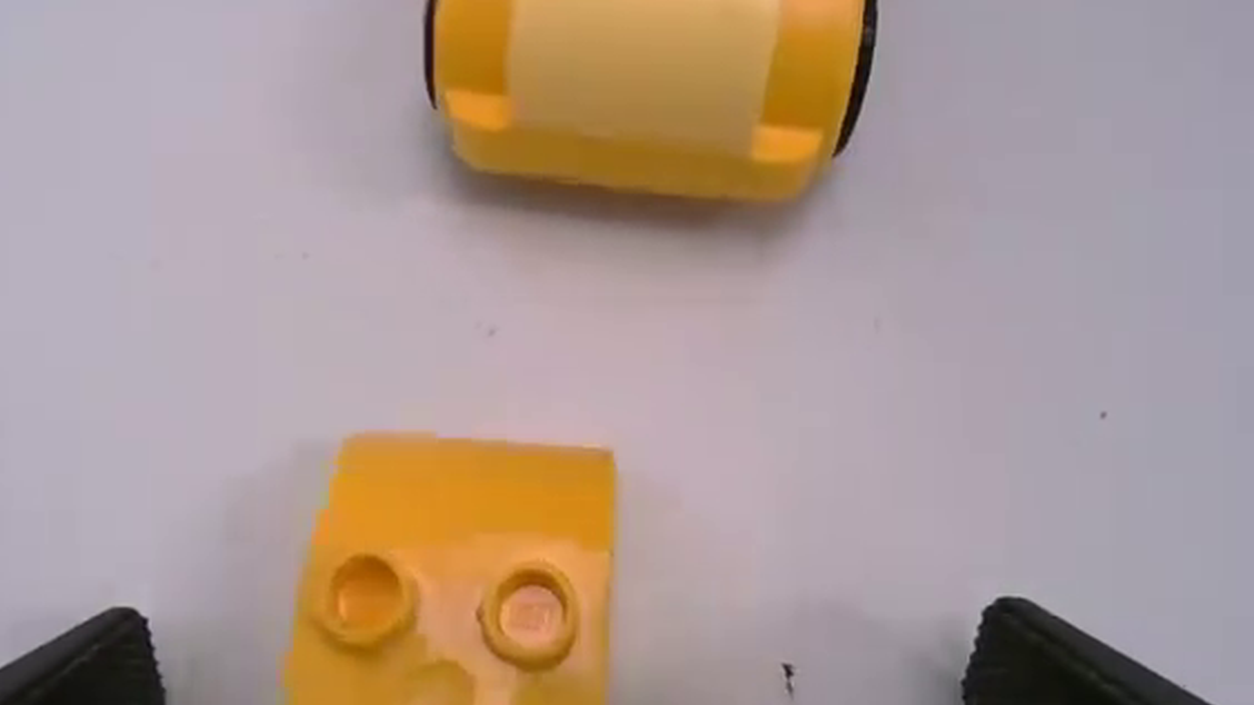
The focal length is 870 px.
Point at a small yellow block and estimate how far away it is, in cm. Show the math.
Location: (445, 654)
Edges: (290, 647), (608, 665)
Apparent size = √((608 − 290)² + (665 − 647)²) = 319 px
Real size ≈ 3.0 cm
Depth = focal length × real size ÷ apparent size = 870 × 3.0 ÷ 319 = 8.2 cm
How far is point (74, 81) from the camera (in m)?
0.144
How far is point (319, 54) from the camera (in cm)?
14.7
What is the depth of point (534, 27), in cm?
10.6
